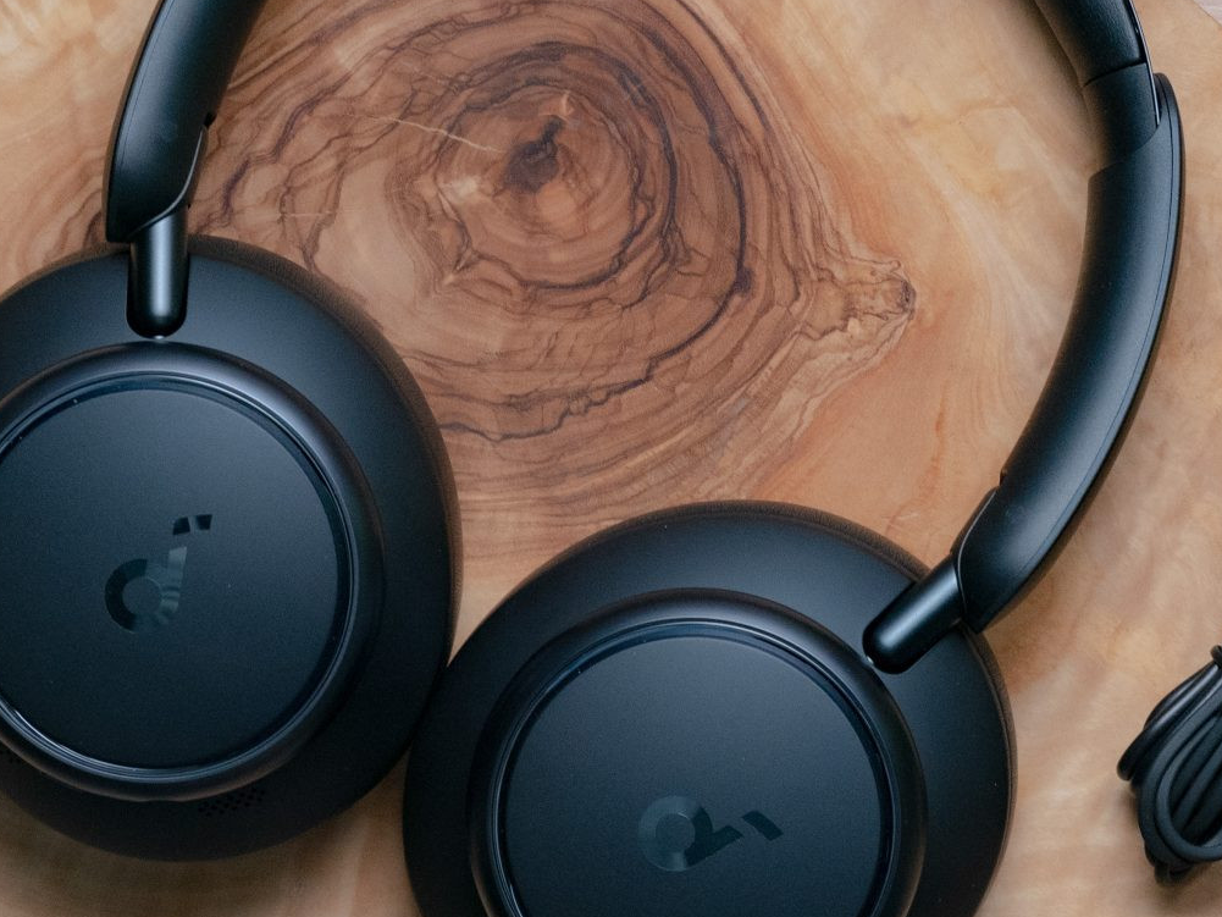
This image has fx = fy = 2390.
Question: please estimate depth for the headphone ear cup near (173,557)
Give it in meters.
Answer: 0.318 m

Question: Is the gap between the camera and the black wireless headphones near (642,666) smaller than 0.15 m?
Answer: no

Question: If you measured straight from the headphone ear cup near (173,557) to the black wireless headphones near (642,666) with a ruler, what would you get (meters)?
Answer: 0.064 m

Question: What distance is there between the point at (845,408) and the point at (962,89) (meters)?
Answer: 0.053 m

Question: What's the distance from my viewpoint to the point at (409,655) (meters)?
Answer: 0.331 m

